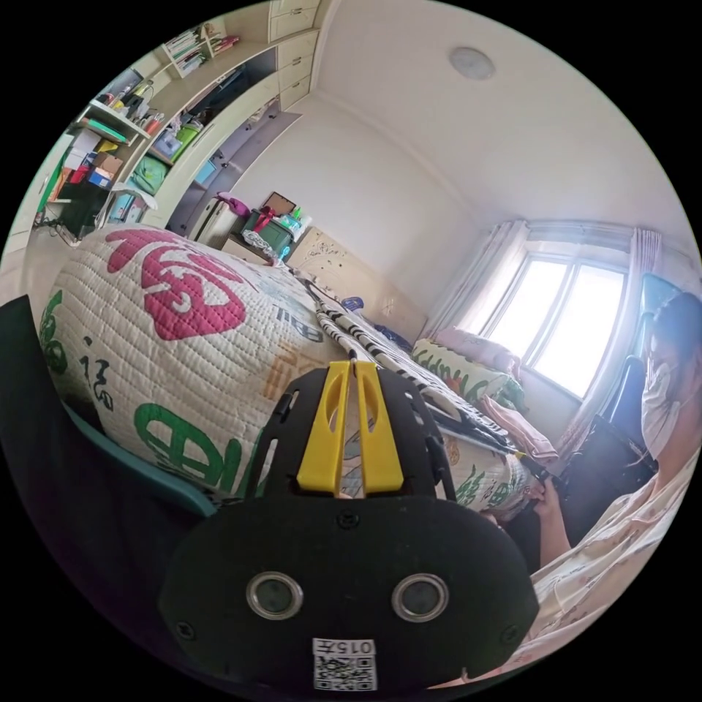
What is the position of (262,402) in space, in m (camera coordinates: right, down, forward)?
(-0.087, 0.042, 0.180)

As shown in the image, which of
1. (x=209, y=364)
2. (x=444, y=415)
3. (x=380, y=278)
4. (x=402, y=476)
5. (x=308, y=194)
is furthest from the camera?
(x=380, y=278)

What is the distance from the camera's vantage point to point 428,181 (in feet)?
7.351

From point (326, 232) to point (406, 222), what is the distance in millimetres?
1125

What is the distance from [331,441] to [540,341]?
2651mm

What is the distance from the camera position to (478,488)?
14.64 inches

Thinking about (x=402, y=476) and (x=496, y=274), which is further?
(x=496, y=274)

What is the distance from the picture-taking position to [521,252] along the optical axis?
6.888 ft

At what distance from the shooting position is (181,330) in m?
0.141

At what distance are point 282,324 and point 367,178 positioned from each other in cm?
295.2

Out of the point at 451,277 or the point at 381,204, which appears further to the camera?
the point at 451,277

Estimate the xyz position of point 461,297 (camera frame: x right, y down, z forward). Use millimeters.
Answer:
(1450, -827, 2554)

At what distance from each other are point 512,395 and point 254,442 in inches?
63.11

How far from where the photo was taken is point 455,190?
231.9 cm

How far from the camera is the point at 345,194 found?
2110mm

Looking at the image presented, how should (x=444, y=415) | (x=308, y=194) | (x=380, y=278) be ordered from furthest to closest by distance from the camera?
(x=380, y=278)
(x=308, y=194)
(x=444, y=415)

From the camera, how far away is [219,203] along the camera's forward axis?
143.5cm

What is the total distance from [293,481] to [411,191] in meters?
3.336

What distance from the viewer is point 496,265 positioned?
2208 millimetres

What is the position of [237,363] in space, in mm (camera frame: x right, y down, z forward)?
(-110, 5, 173)

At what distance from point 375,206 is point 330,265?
1.029m

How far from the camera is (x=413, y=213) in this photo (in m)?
2.406

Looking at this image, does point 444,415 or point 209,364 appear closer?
point 209,364
